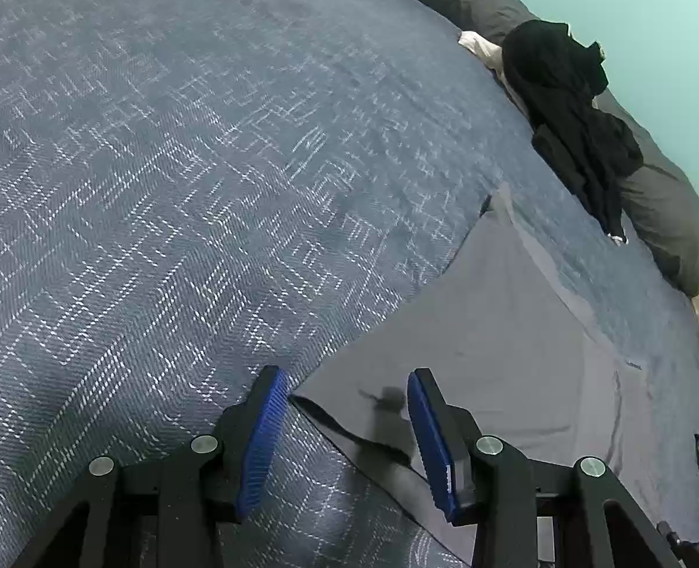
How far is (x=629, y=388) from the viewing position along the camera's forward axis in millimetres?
287

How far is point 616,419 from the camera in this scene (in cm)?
24.1

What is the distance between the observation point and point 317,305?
13.8 centimetres

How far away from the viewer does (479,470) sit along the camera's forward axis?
7.2cm

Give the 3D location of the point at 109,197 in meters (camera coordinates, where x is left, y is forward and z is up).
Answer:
(0.084, 0.103, 0.030)

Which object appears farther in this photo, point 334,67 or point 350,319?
point 334,67

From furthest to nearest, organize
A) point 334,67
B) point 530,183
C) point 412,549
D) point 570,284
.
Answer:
point 530,183
point 570,284
point 334,67
point 412,549

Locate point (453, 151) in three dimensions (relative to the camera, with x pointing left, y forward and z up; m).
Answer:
(-0.084, 0.268, 0.106)

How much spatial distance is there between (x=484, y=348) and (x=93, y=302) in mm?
175

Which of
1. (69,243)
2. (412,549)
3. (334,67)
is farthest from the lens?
(334,67)

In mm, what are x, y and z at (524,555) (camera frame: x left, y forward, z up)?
(-29, 42, -46)

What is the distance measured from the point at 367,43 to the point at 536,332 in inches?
11.85

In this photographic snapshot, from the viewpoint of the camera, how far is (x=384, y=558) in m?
0.106

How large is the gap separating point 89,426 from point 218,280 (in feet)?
0.214

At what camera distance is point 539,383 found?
19.4 centimetres

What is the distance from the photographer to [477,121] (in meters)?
0.353

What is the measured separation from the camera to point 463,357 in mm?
167

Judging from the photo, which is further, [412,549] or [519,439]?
[519,439]

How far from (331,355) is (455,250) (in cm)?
10.6

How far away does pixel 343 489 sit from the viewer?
4.47 inches

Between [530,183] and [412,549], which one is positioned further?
[530,183]

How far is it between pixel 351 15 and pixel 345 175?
0.293 metres

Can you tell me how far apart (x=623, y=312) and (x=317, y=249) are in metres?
0.466
